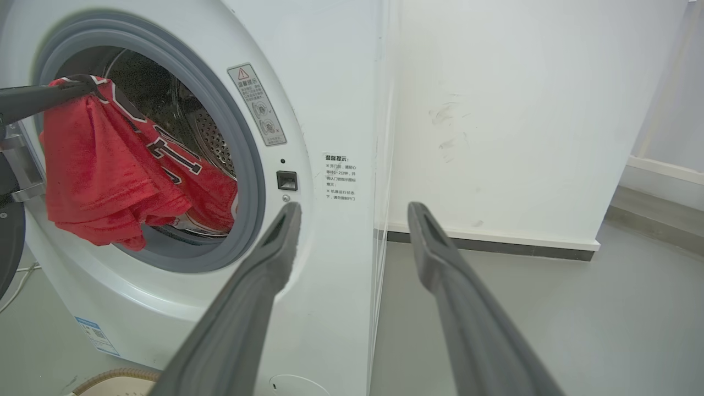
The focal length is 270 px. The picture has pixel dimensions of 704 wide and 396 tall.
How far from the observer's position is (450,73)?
747 mm

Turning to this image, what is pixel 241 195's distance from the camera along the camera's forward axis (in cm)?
32.2

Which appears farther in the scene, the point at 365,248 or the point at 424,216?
the point at 365,248

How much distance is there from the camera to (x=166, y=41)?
261mm

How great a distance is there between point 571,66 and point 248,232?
86.3 cm

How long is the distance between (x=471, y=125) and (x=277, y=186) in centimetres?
67.9

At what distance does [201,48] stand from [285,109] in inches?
3.95

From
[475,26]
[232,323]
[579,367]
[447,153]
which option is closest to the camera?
[232,323]

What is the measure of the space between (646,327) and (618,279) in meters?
0.184

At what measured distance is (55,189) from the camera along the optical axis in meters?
0.265

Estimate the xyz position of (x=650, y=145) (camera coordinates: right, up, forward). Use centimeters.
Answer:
(129.6, 21.9, 109.4)

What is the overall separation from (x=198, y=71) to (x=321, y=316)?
0.324 metres

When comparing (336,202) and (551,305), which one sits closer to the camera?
(336,202)

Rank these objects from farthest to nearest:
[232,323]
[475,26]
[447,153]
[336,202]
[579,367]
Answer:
[447,153]
[475,26]
[579,367]
[336,202]
[232,323]

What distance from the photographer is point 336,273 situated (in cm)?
32.3

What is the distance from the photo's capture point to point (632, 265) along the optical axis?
84.3cm

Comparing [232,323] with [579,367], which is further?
[579,367]

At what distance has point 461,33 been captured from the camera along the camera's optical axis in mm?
701

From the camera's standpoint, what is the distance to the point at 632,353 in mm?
587

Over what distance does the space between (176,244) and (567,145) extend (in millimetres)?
986

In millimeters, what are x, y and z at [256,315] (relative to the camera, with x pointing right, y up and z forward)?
(-24, -30, 68)

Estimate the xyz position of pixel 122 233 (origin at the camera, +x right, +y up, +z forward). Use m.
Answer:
(-0.264, -0.043, 0.304)

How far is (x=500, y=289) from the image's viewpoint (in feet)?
2.568
